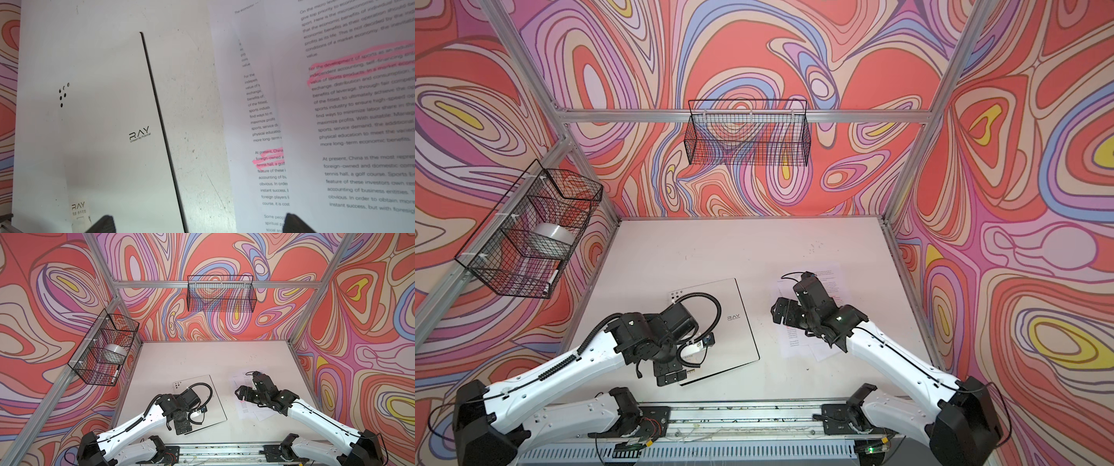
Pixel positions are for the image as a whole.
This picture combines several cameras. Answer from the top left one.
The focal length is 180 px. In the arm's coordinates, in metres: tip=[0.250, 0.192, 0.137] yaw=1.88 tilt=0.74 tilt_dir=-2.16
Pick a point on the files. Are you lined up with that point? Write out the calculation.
Files: pixel (366, 129)
Where the gripper would land if lowered vertically: (251, 178)
Offset right in the picture ≈ 0.103 m
Offset up in the picture ≈ 0.049 m
Picture right, in the arm's axes = (cos(yaw), sin(yaw)) = (cos(1.88), sin(1.88)) = (-0.304, 0.953)
Picture up, in the arm's axes = (-sin(yaw), cos(yaw)) = (-0.953, -0.304)
Move = offset right × picture right + offset up × picture up = 0.103 × (-0.304, 0.953) + 0.049 × (-0.953, -0.304) = (-0.078, 0.083) m
Goal = tip + move = (0.250, 0.192) + (-0.078, 0.083) = (0.172, 0.275) m
Distance to move = √((-0.078)² + 0.083²) = 0.114 m
Lined up (within 0.02 m)? 0.114 ≥ 0.02, so no
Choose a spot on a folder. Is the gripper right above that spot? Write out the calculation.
Folder: pixel (105, 118)
Where the gripper would land if lowered vertically: (251, 178)
Offset right in the picture ≈ -0.257 m
Offset up in the picture ≈ 0.078 m
Picture right, in the arm's axes = (cos(yaw), sin(yaw)) = (cos(1.88), sin(1.88)) = (-0.304, 0.953)
Picture up, in the arm's axes = (-sin(yaw), cos(yaw)) = (-0.953, -0.304)
Move = offset right × picture right + offset up × picture up = -0.257 × (-0.304, 0.953) + 0.078 × (-0.953, -0.304) = (0.004, -0.269) m
Goal = tip + move = (0.250, 0.192) + (0.004, -0.269) = (0.254, -0.077) m
Distance to move = √(0.004² + (-0.269)²) = 0.269 m
Lined up (within 0.02 m)? 0.269 ≥ 0.02, so no
